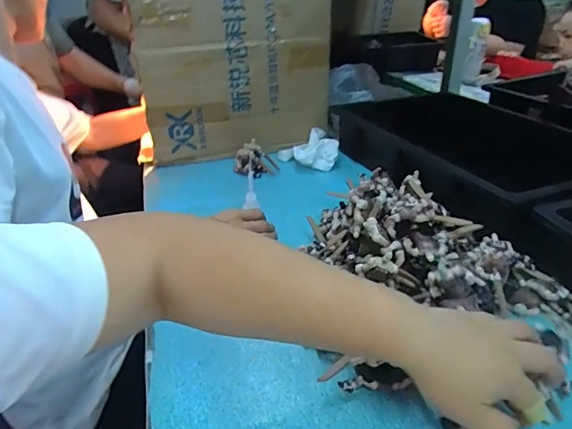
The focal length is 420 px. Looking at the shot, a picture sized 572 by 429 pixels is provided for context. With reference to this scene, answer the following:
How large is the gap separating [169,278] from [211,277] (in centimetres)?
3.1

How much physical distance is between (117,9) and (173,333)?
1531 mm

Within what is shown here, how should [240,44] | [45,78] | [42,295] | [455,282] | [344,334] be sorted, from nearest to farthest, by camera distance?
[42,295]
[344,334]
[455,282]
[240,44]
[45,78]

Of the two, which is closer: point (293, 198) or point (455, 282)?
point (455, 282)

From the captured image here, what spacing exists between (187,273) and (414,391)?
0.234m

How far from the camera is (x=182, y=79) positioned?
30.94 inches

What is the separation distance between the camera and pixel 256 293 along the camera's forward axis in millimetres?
322

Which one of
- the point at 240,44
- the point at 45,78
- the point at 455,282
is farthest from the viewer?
the point at 45,78

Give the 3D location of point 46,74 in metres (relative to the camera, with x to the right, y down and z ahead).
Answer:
(-0.625, -0.367, 1.076)

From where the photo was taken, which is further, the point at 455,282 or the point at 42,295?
the point at 455,282

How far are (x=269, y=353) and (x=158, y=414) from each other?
0.118 metres

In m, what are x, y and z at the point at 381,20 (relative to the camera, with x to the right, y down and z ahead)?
(0.381, -0.776, 1.685)

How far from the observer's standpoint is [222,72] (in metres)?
0.787

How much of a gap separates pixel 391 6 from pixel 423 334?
1.628 meters

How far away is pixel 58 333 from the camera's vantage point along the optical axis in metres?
0.238

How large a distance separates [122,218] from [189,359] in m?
0.191

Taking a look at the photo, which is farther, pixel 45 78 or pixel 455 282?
pixel 45 78

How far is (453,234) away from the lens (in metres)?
0.454

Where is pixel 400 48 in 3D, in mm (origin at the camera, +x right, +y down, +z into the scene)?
(405, -590, 1497)

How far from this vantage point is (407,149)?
0.701 m

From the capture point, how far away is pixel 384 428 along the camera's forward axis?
1.215 ft

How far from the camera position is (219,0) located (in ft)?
2.375

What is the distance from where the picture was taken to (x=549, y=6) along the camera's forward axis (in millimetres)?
1638
